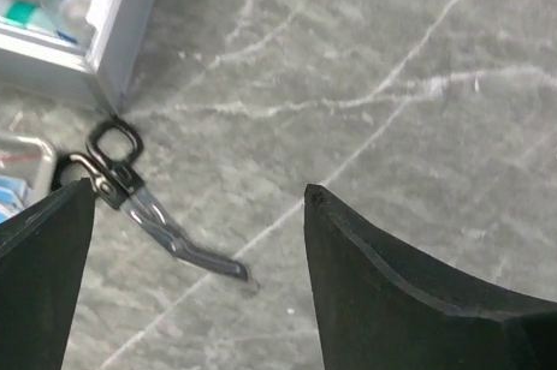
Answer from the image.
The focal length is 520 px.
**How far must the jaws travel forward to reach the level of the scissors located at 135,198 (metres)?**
0.097 metres

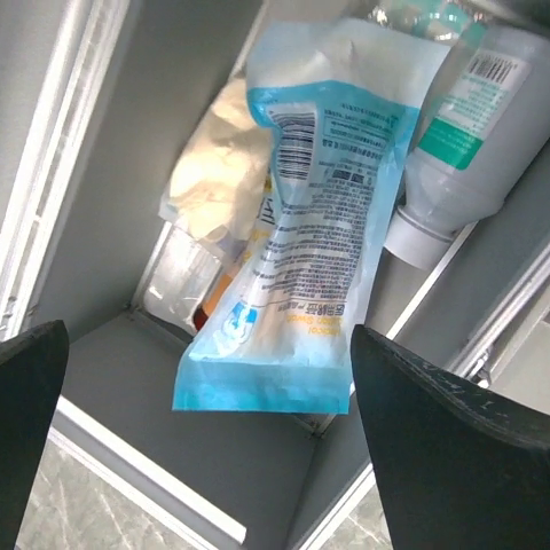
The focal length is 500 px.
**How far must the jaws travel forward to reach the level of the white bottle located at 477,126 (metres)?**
0.091 metres

